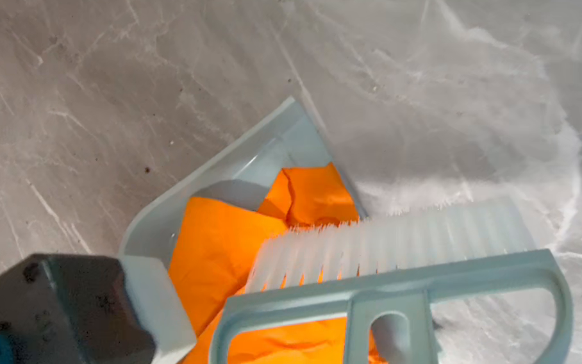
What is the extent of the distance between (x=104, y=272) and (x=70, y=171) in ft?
0.58

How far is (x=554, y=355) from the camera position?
95 millimetres

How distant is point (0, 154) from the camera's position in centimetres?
31.0

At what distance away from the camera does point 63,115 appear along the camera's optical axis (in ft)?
0.94

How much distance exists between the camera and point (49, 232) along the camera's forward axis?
0.967 feet

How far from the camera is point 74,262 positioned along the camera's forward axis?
0.396 feet

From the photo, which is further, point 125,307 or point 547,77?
point 547,77

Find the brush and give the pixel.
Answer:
[391,249]

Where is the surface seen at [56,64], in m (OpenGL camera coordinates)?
(-0.130, 0.064, -0.287)

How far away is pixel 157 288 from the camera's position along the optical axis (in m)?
0.14

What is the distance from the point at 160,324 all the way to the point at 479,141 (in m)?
0.14

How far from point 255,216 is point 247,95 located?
0.196 feet

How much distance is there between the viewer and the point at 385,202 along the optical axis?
201 mm

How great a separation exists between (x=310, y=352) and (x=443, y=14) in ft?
0.51

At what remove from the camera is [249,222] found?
214 mm

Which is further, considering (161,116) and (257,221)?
(161,116)

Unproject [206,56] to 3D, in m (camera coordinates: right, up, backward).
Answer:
(-0.041, 0.062, -0.241)

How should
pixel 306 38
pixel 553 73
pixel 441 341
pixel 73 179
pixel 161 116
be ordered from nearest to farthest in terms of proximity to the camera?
pixel 553 73, pixel 441 341, pixel 306 38, pixel 161 116, pixel 73 179
